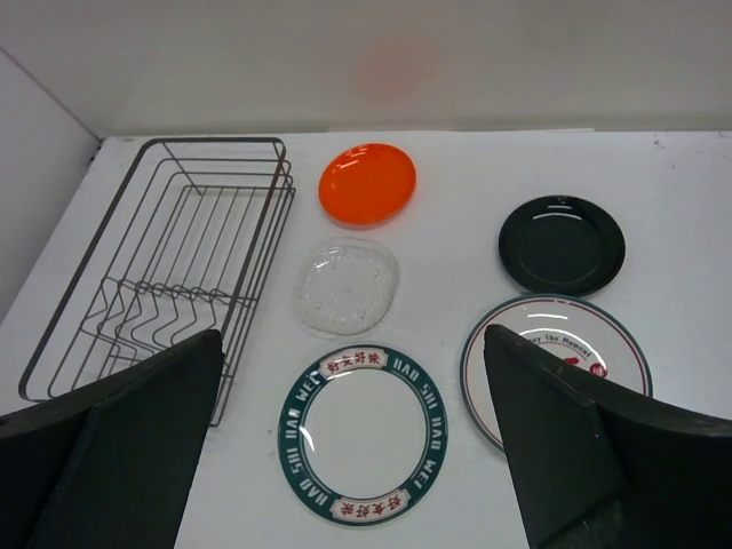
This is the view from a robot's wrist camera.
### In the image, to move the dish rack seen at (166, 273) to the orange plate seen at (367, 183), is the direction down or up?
up

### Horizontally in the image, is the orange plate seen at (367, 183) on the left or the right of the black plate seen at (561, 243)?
left

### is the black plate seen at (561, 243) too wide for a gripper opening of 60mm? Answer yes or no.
yes

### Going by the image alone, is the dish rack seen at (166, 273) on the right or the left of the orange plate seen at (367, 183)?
left

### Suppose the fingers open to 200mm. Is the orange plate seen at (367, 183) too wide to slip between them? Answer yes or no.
no

